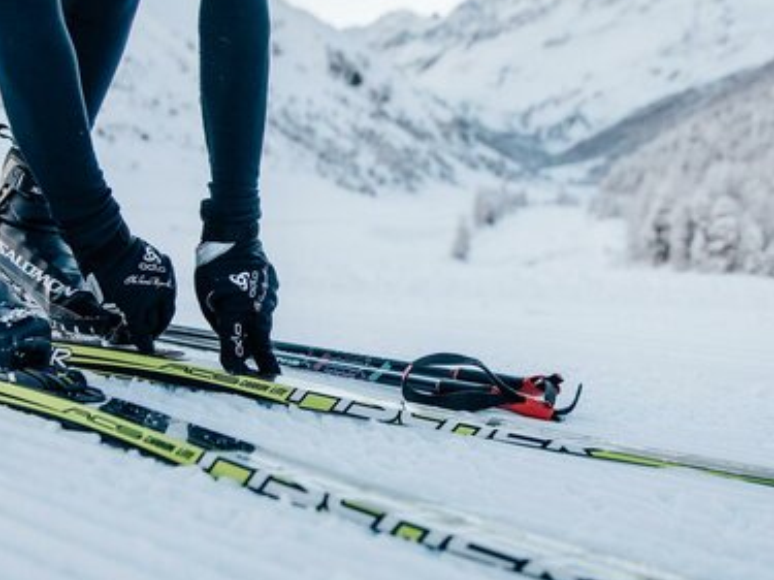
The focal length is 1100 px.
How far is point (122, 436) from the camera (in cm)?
111.2
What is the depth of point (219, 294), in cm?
137.8
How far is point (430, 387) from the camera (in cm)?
140.8
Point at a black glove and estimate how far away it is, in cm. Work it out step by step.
Location: (240, 302)
Edges: (226, 244), (256, 374)
Apparent size = sqrt((256 - 226)^2 + (374 - 244)^2) = 133 px
Actual size: about 17.0 cm
Distance from the camera = focal length * actual size / apparent size = 1100 * 17.0 / 133 = 140.6 cm
